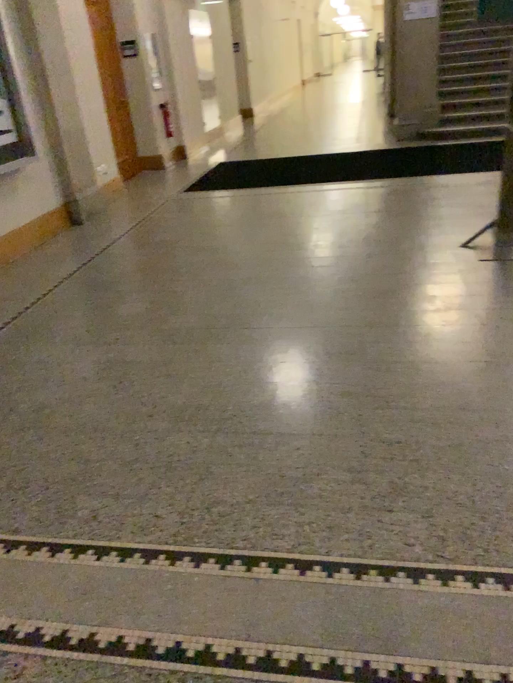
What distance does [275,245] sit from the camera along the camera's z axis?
4555 millimetres

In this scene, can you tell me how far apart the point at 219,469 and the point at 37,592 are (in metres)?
0.73

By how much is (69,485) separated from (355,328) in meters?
1.68

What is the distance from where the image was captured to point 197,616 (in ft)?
5.12

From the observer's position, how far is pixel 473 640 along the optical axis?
1.43 metres

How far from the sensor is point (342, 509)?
1878mm

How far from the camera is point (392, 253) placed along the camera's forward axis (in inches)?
162

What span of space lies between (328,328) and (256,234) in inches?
77.6

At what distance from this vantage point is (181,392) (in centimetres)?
266

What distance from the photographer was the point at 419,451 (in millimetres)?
2111

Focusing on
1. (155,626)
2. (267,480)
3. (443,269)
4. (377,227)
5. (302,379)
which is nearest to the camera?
(155,626)

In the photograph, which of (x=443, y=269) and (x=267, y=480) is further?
(x=443, y=269)

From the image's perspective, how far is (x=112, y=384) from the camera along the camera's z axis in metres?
2.78

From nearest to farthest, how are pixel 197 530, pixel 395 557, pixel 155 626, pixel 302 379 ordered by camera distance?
pixel 155 626 < pixel 395 557 < pixel 197 530 < pixel 302 379

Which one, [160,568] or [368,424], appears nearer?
[160,568]

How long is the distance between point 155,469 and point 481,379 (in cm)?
147

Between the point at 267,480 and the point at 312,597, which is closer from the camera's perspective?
the point at 312,597

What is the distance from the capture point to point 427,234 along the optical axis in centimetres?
441

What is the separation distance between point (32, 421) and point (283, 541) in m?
1.36

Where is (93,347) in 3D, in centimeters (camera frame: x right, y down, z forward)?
(-91, 7, 318)

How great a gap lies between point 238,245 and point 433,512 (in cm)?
318

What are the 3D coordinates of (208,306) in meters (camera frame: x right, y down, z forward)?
(-0.29, -0.17, 3.55)

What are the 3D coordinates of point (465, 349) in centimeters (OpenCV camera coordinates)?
(103, 8, 277)
